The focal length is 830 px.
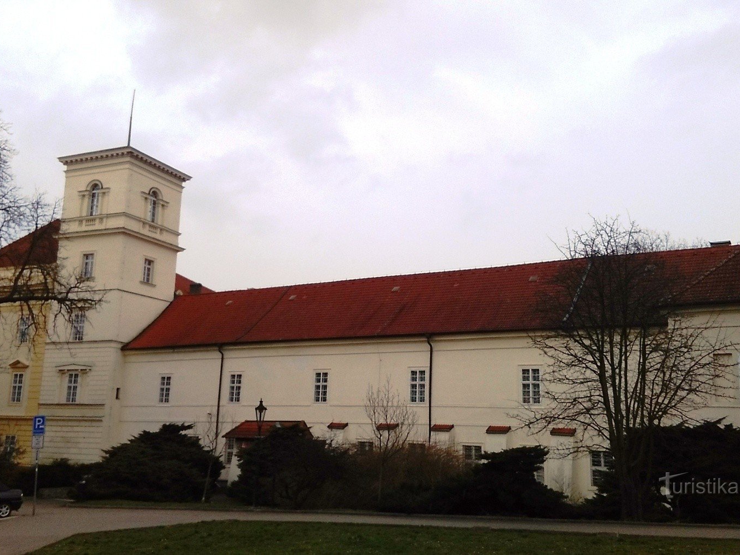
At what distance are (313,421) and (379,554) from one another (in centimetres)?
2181

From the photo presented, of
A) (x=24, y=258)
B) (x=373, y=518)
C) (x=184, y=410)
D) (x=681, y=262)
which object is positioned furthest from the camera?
(x=184, y=410)

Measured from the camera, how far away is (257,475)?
27.1 m

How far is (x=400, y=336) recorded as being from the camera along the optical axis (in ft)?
113

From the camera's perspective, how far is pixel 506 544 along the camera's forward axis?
14.9 metres

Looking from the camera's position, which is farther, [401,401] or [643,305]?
[401,401]

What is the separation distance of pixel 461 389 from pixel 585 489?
20.3ft

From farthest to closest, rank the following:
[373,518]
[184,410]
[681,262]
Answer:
[184,410], [681,262], [373,518]

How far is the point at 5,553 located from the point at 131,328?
28279 mm

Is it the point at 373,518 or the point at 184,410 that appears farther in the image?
the point at 184,410

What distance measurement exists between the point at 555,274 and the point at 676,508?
12460mm

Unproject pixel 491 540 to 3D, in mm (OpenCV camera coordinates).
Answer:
(2276, 4945, 15569)

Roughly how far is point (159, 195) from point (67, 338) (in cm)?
902

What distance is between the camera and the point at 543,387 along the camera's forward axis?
101 feet

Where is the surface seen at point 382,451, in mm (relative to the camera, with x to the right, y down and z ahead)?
(407, 5898, 28003)

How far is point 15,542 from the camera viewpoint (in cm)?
1708

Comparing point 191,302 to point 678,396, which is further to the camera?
point 191,302

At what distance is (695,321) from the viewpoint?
1100 inches

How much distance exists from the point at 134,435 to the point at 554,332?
22.7m

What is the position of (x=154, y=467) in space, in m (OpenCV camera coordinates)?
(-7.83, 6.90, 29.95)

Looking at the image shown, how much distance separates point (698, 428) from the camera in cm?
2317

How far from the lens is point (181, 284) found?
54953mm

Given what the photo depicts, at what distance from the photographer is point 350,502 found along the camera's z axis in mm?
25215
